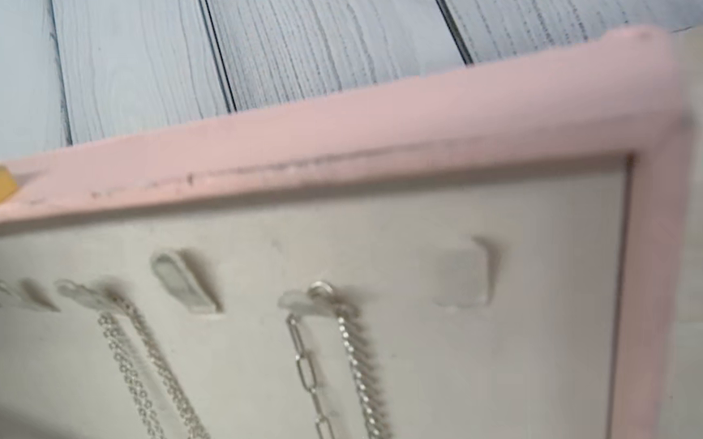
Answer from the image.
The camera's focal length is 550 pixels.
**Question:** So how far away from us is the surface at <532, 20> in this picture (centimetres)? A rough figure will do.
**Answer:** 47

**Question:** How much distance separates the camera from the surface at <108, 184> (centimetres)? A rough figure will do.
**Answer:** 9

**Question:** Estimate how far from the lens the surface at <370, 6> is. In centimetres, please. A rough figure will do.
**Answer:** 47

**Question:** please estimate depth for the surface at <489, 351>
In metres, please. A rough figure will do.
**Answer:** 0.10

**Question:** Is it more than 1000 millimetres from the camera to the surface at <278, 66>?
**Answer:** no

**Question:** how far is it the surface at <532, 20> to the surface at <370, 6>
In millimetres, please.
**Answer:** 120

